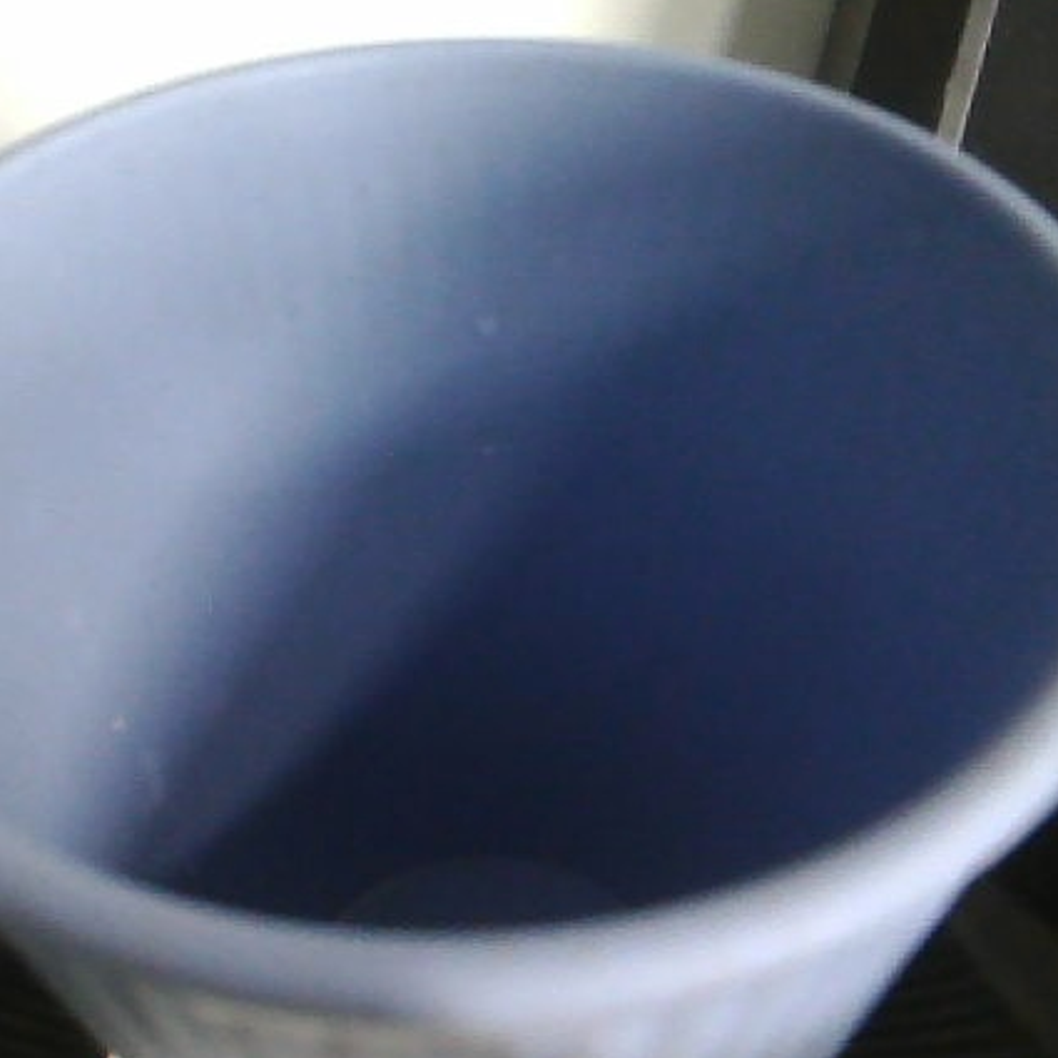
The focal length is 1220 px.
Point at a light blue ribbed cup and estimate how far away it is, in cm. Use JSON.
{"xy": [426, 476], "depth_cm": 12.3}
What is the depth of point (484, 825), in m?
0.155
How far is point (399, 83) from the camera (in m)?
0.099
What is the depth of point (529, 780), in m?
0.148
